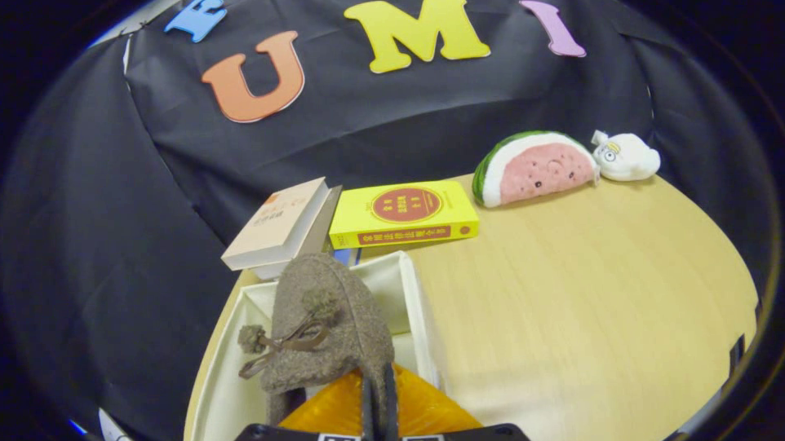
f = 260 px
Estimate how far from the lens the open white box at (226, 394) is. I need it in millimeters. 174 mm
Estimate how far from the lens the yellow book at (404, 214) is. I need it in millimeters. 466 mm
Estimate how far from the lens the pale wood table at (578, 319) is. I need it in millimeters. 253 mm
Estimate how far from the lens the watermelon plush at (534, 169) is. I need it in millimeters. 430 mm
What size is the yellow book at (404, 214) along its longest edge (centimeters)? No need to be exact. 26 cm
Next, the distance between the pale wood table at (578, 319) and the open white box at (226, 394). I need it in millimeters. 402 mm
